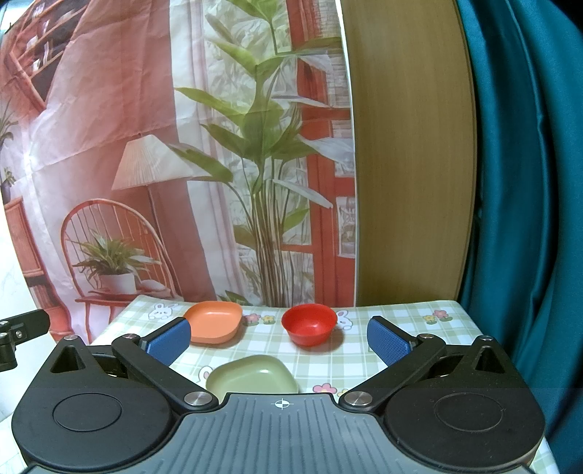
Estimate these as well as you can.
What's the depth to the wooden panel seen at <408, 164> (metres)? Just the number.
0.569
What's the straight distance from the surface at <360, 351> over to the wooden panel seen at <408, 164> (metres)? Just the number.
0.438
depth of the surface at <212, 292>
Answer in metres. Just the number.
0.782
What's the depth of the green square plate seen at <251, 376> in this frame (metres)? Just the number.
0.474
Compute the depth of the red bowl seen at <309, 323> in camera coordinates. Answer in metres. Just the number.
0.599
How far away does the surface at <215, 168> sit from the point where this was shot (metres)? Just the number.
0.603
What depth would a depth sensor at the camera report for the surface at <317, 269> (metres)? Just the number.
0.687
Compute the depth of the surface at <378, 107> in camera coordinates. Answer in metres. Just the number.
0.533
